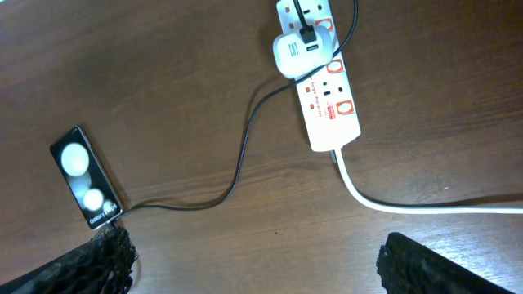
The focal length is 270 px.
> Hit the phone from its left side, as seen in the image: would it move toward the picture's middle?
yes
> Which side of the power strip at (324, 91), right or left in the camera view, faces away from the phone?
right
